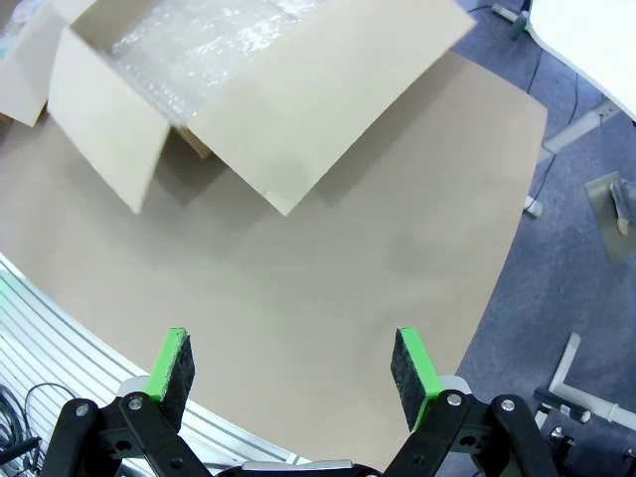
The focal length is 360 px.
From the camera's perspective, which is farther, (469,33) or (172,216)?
(469,33)

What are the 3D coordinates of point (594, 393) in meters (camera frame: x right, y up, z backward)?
(1.286, -0.688, -1.215)

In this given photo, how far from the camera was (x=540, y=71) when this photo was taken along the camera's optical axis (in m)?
1.377

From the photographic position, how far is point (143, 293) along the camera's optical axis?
0.428m

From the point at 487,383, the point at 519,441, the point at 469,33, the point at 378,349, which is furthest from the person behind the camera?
the point at 469,33

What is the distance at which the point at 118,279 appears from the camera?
430mm

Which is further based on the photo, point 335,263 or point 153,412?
point 335,263

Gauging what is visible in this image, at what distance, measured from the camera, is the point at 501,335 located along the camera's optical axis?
1260 millimetres

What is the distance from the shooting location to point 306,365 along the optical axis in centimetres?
41.7

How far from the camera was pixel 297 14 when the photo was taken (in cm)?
40.3

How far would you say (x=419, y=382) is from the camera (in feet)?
0.343

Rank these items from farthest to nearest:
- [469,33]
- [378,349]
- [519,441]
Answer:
[469,33] > [378,349] > [519,441]

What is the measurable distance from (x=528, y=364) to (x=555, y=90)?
1275 millimetres

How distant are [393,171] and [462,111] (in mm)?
140

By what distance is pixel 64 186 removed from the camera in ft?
1.452

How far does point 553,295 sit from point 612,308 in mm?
401

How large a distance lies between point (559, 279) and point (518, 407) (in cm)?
153.7

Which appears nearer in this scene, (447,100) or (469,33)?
(447,100)

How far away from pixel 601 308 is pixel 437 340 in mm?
1431

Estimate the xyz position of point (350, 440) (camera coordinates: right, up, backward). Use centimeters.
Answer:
(4.0, -24.6, -40.7)

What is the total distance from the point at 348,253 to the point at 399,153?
145 millimetres

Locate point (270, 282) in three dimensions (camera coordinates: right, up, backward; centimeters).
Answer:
(-5.7, -4.5, -42.7)

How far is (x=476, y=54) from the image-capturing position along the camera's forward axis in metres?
1.387
